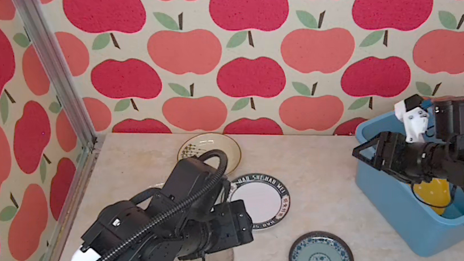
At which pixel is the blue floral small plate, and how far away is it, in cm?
(319, 260), 97.6 cm
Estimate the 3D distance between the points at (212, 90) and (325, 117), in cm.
33.9
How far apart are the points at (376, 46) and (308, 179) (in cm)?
38.9
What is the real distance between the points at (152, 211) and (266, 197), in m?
0.614
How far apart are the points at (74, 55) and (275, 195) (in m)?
0.630
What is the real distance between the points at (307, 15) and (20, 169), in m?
0.753
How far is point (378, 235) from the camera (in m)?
1.029
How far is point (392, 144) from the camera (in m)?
0.684
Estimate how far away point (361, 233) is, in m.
1.030
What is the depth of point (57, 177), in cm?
109.7
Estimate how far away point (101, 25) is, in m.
0.999
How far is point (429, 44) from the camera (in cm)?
104.7
